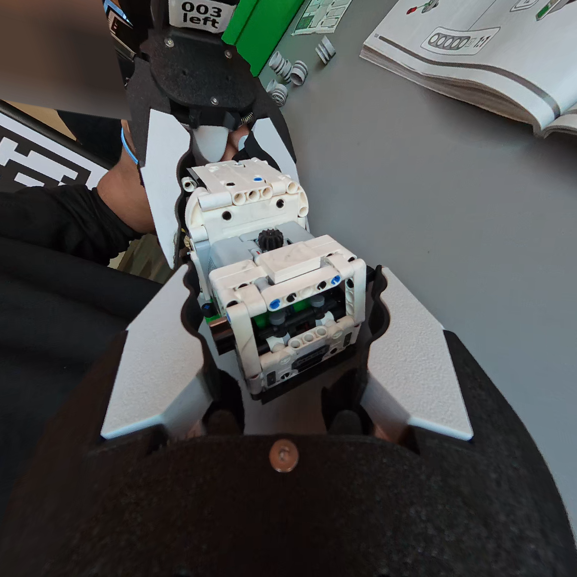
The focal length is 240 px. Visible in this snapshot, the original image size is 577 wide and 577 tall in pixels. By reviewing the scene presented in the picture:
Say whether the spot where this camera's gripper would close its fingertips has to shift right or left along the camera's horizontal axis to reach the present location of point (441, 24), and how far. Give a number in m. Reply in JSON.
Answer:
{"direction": "right", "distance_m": 0.106}

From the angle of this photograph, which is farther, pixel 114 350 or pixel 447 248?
pixel 447 248

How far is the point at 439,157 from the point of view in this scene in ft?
0.490

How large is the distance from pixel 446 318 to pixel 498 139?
100 mm

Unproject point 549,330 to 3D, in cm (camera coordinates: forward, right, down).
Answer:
(9.9, 10.7, 1.7)

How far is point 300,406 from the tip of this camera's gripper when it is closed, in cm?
10.4

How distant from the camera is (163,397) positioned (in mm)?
64

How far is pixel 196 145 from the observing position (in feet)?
0.638

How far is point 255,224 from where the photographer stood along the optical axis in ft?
0.478

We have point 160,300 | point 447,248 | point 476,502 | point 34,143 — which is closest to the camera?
point 476,502

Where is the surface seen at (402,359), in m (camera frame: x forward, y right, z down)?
(0.075, 0.035, 0.022)

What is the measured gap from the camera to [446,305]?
12.7cm

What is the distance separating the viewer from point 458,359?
75 mm

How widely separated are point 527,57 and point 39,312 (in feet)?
1.417

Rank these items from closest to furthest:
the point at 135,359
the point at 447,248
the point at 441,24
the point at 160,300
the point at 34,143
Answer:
1. the point at 135,359
2. the point at 160,300
3. the point at 447,248
4. the point at 441,24
5. the point at 34,143

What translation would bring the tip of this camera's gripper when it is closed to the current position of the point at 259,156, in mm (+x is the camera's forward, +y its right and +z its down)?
(38, -22, -89)

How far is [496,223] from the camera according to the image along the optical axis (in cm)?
12.1

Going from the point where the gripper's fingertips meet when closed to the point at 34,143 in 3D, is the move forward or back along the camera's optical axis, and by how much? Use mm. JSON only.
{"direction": "forward", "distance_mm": 343}

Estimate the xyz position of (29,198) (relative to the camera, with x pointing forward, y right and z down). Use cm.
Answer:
(34.6, -37.0, -12.9)

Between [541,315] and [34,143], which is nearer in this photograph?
[541,315]

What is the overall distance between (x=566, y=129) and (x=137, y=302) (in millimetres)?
421

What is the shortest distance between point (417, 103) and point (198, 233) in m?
0.176

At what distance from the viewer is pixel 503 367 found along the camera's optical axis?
106 mm

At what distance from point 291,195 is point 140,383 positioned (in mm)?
122

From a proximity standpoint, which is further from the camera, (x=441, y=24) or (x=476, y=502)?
(x=441, y=24)

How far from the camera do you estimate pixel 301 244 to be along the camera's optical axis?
127 millimetres

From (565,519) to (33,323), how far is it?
15.15 inches
